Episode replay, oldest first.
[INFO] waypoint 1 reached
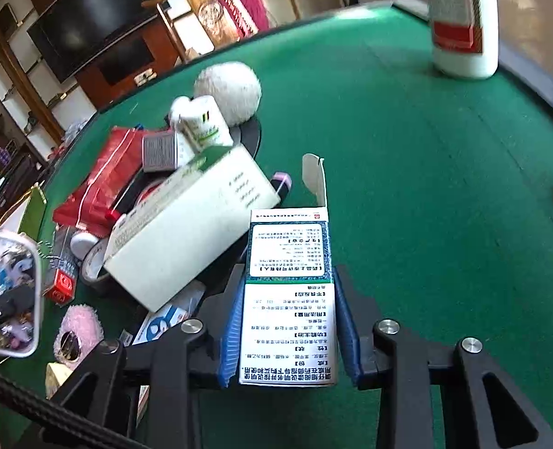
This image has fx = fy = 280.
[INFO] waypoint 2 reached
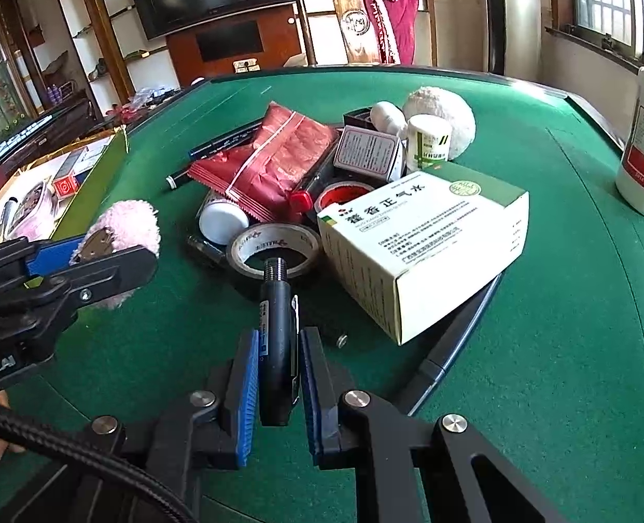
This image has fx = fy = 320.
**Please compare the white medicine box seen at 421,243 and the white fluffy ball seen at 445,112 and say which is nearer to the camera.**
The white medicine box

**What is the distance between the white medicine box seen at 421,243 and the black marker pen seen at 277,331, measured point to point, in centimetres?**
7.2 cm

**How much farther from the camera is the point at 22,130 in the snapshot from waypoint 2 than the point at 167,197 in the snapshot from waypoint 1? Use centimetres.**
90.0 cm

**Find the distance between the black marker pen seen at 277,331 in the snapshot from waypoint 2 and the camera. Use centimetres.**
10.6 cm

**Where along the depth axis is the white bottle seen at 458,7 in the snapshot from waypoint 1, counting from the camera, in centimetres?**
15.6 cm

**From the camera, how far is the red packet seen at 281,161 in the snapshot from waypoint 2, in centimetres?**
21.7 cm

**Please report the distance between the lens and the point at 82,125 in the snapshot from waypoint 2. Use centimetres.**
123.3 cm

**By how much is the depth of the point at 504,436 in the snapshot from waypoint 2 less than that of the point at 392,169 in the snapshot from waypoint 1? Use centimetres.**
6.8 cm

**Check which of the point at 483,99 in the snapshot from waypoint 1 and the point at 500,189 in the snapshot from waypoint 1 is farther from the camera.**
The point at 483,99 in the snapshot from waypoint 1

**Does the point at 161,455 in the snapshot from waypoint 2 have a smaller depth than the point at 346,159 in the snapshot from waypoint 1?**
Yes

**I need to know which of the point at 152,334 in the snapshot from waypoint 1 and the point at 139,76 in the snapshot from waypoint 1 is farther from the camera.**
The point at 139,76 in the snapshot from waypoint 1

